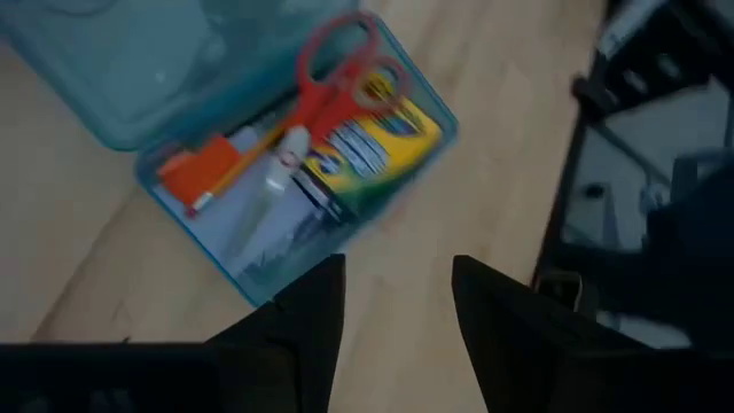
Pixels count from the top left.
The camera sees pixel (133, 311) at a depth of 233 mm.
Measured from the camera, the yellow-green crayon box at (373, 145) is 267 mm away.
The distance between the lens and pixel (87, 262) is 227 mm.
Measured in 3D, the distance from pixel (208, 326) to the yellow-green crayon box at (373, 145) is 168 mm.
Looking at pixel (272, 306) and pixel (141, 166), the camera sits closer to pixel (272, 306).
